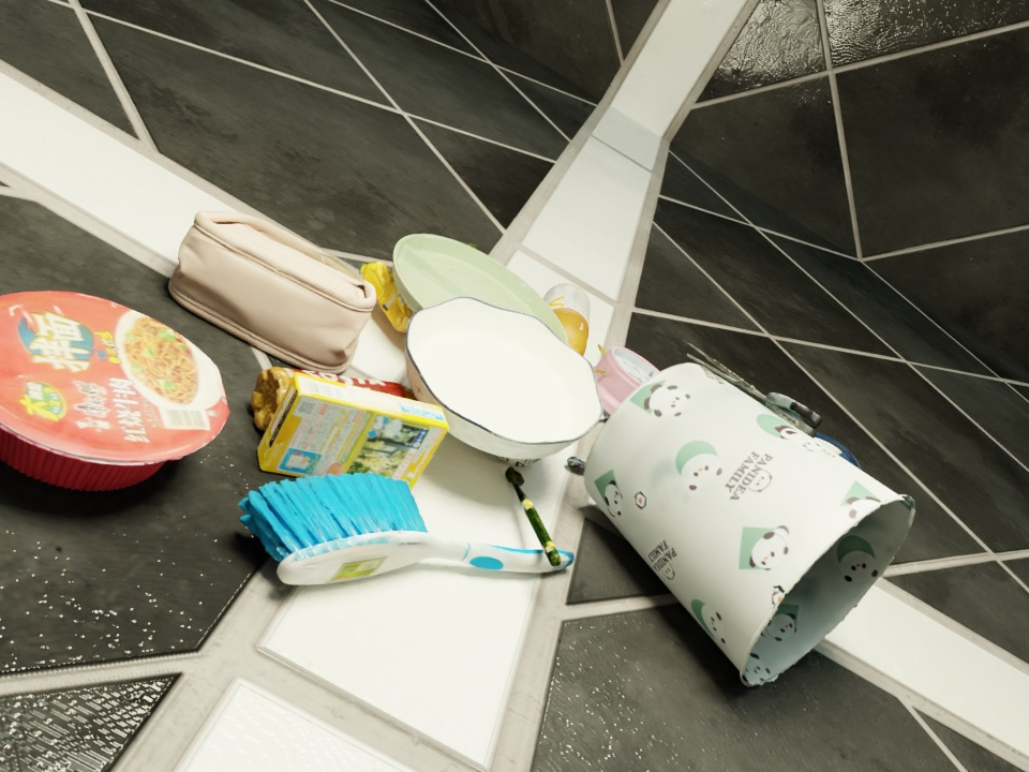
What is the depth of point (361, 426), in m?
0.83
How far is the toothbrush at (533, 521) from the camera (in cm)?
92.2
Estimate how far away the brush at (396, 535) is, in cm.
82.1
